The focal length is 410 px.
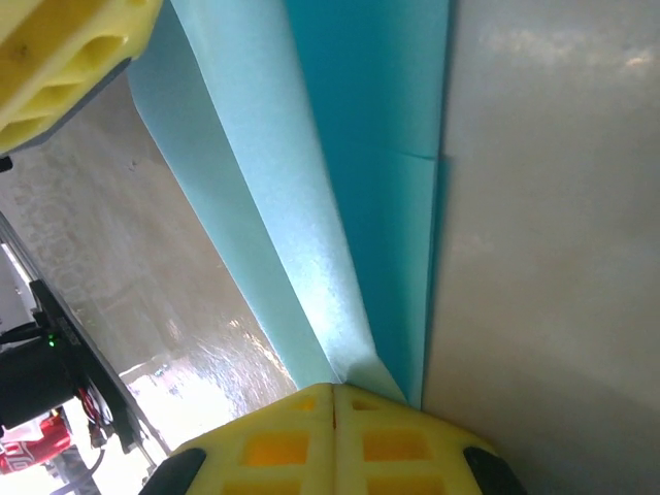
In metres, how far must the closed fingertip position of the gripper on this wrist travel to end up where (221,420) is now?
0.084

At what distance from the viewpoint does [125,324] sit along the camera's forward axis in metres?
0.216

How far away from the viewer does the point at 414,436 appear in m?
0.069

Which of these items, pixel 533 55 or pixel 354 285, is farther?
pixel 354 285

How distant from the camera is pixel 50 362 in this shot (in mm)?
336

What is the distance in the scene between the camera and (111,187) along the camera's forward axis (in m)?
0.159

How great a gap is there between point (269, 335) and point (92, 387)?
292 mm

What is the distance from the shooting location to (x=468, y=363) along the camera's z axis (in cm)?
6.5

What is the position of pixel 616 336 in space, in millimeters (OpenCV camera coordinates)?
(35, 10, 49)

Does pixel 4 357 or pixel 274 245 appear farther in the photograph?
pixel 4 357

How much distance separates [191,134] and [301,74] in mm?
46

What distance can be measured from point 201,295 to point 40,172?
0.601ft

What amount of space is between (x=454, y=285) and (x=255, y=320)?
64 mm

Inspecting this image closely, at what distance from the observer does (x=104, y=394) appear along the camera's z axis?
308 mm

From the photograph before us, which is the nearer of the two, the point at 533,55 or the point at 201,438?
the point at 533,55

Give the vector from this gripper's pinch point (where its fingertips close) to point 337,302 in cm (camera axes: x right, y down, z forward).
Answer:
(0.1, -2.5, -1.4)

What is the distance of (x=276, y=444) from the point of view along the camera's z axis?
0.070 meters

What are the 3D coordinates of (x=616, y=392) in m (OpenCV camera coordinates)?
(0.036, 0.018, 0.051)

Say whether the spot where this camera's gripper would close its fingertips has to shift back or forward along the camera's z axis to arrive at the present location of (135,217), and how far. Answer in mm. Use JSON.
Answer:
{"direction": "forward", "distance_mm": 58}

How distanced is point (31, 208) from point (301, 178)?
32.2cm

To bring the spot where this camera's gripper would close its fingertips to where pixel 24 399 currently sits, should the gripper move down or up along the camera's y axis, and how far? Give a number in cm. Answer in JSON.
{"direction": "down", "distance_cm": 8.2}

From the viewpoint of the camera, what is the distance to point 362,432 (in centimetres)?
7.0

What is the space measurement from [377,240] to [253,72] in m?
0.038

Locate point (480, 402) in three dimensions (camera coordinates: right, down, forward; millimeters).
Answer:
(25, 25, 66)

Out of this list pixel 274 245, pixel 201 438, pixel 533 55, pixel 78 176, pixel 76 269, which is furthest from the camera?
pixel 76 269

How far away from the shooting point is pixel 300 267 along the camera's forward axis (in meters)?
0.084

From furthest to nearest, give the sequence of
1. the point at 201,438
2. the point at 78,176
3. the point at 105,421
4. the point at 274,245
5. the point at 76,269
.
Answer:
the point at 105,421 → the point at 76,269 → the point at 78,176 → the point at 274,245 → the point at 201,438
